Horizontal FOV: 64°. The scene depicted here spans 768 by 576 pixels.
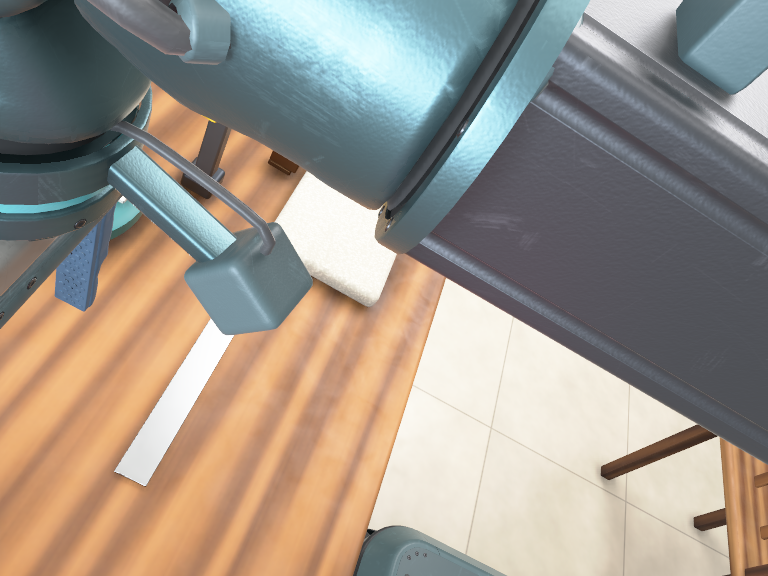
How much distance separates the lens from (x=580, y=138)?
0.097m

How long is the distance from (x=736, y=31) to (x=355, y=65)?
59 millimetres

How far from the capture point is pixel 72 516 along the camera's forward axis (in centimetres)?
46.5

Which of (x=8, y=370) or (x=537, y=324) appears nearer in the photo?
(x=537, y=324)

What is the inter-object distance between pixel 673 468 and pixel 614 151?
227.0 centimetres

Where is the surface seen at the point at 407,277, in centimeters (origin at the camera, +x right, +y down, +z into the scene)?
(2.8, -1.3, 74.3)

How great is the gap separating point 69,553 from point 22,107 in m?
0.424

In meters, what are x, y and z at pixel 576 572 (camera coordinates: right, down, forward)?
(0.527, 0.779, 1.695)

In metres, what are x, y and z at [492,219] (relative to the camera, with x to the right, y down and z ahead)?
(0.020, -0.013, 0.114)

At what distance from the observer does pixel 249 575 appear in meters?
0.497

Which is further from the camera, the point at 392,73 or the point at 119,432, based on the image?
the point at 119,432

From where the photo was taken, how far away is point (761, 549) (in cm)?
136.5

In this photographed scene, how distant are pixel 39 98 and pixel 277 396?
1.575ft

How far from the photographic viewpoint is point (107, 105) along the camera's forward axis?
146mm

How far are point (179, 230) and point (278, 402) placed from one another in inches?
17.21

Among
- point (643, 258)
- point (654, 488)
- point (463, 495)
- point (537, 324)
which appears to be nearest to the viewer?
point (643, 258)

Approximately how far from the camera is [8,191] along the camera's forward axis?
148 millimetres

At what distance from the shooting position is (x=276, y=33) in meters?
0.094

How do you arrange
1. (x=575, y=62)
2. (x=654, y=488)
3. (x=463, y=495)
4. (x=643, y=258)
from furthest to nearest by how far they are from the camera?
1. (x=654, y=488)
2. (x=463, y=495)
3. (x=643, y=258)
4. (x=575, y=62)

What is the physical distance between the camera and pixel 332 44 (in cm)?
9.3

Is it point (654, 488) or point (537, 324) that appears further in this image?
point (654, 488)

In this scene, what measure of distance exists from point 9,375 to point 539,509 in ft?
5.112

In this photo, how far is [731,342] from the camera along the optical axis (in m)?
0.118
